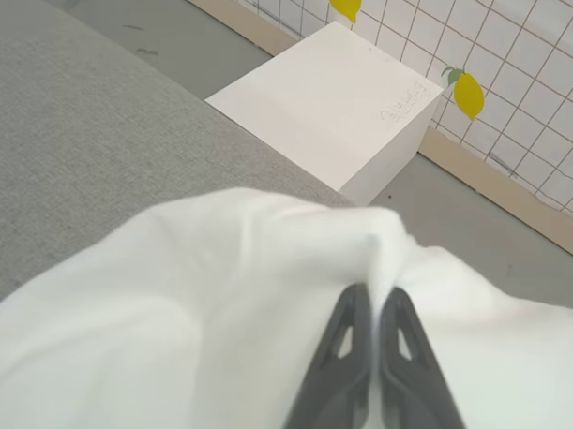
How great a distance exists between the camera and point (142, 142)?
30.0 centimetres

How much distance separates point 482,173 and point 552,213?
0.432 feet

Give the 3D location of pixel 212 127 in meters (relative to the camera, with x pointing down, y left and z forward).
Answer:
(-0.058, 0.047, 0.327)

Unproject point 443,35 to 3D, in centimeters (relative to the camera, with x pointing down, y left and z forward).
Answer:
(-25.9, -22.8, 66.3)

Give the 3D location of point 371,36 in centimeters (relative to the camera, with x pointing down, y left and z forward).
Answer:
(-28.2, -13.9, 74.7)

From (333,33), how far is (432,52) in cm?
16.6

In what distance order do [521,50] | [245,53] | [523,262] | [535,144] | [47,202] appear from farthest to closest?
[245,53], [523,262], [535,144], [521,50], [47,202]

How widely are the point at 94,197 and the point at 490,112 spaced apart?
0.603 m

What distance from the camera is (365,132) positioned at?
2.113ft

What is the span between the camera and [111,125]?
308 millimetres

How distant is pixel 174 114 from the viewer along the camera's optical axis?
32.7 cm

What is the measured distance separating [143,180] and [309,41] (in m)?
0.539

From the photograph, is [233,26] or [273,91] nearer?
[273,91]

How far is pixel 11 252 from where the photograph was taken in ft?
0.799

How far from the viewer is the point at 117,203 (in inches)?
10.54

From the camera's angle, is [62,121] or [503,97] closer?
[62,121]

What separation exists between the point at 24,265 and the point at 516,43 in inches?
24.23

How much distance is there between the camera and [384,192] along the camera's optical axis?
783 millimetres

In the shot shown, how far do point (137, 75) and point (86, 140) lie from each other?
0.248 feet

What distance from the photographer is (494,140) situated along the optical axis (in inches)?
27.71

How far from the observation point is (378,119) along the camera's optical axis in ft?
2.171

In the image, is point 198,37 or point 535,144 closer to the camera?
point 535,144

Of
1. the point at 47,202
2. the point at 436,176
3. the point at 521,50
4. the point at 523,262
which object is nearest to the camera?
the point at 47,202
